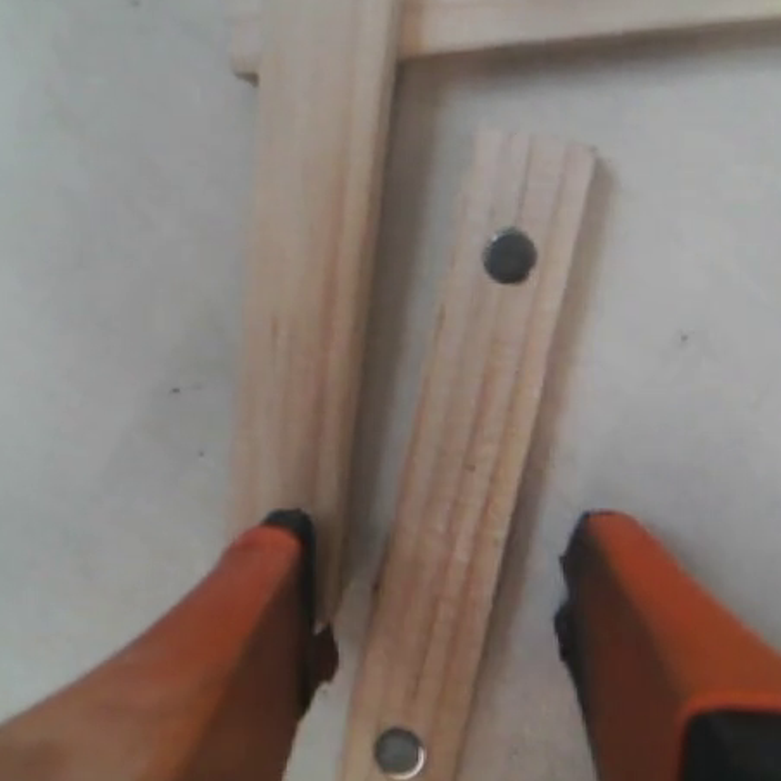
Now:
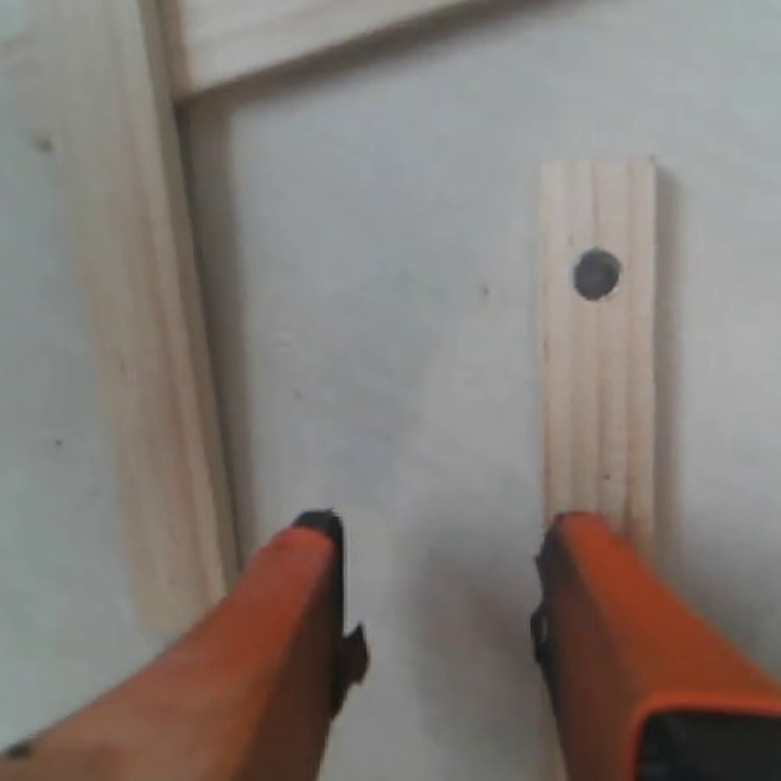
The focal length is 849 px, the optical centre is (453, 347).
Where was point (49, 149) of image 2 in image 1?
[252, 83]
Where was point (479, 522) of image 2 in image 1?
hidden
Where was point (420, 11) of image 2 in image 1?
[688, 20]
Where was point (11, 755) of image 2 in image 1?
on the gripper
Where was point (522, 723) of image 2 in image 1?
out of view
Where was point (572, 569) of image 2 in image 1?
on the gripper
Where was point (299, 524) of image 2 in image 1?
on the gripper
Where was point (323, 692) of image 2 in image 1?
on the gripper
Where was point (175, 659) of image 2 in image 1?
on the gripper
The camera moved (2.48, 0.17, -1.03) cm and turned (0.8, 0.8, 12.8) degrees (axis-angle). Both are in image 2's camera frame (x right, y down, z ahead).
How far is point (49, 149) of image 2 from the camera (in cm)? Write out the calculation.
Same point in image 1: (252, 83)
Lens distortion: small
With the camera's turn undone = (252, 83) rotated by (-0.8, -0.8, -12.8) degrees = (188, 147)
Disparity in x = 188 - 49 = 139 px
Pixels from centre = 188 - 453 = -265 px
Depth = (focal length * move right - pixels from centre * move ahead) / disparity = (849 * 2.48 - (-265) * (-1.03)) / 139 = (2105.52 - 272.95) / 139 = 1832.57 / 139 = 13.2 cm
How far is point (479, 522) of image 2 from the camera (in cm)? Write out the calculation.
Same point in image 1: hidden, so can't triangulate
Depth by eye ~ 13.8 cm
